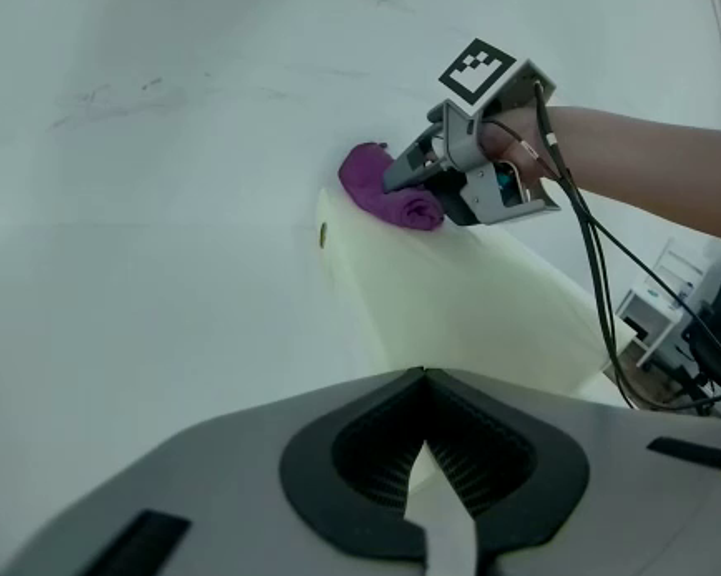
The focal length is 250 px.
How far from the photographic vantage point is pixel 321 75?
24.1 cm

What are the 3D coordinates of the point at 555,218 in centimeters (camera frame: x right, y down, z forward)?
(47.5, -16.5, 48.0)

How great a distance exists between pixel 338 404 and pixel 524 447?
6.1 cm

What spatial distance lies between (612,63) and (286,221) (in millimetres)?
747

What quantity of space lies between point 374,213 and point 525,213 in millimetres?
165

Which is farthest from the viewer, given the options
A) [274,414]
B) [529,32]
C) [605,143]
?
[529,32]

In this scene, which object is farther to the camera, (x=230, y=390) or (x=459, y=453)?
(x=230, y=390)

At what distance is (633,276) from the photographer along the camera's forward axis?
3.331ft

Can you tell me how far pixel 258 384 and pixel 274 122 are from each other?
10.99 inches

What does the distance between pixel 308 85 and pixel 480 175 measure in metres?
0.233

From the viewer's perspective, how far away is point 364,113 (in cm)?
27.8

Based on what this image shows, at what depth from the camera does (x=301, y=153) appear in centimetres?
29.8

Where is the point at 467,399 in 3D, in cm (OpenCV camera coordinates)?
(3.6, 4.1, 8.2)

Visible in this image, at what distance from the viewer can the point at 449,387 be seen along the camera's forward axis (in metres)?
0.092

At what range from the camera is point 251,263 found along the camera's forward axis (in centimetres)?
28.4

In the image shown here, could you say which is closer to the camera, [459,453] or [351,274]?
[459,453]

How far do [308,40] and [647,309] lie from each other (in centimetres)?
253.7

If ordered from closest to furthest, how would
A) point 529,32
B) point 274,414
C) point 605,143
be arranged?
1. point 274,414
2. point 605,143
3. point 529,32

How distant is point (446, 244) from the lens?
241 mm

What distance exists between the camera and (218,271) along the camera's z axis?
0.868 ft

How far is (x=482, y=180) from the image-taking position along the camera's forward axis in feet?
0.570

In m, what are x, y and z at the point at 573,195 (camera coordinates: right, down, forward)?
(0.145, -0.062, 0.125)

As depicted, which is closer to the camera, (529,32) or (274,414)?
(274,414)
